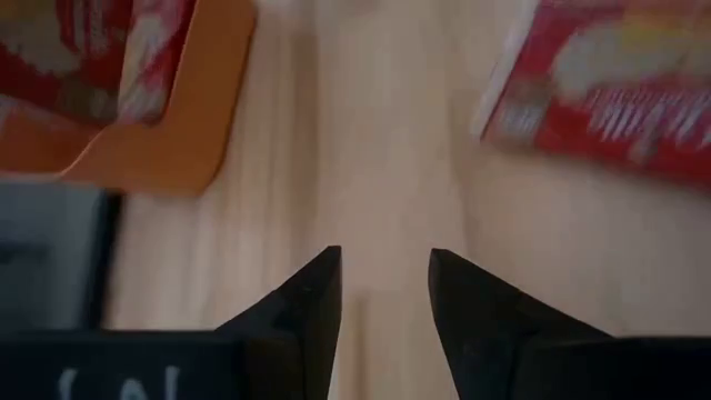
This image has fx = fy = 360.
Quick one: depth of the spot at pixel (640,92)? about 0.190 metres
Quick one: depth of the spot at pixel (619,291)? about 0.185 metres
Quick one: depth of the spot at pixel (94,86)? about 0.321 metres
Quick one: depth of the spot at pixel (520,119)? about 0.224 metres
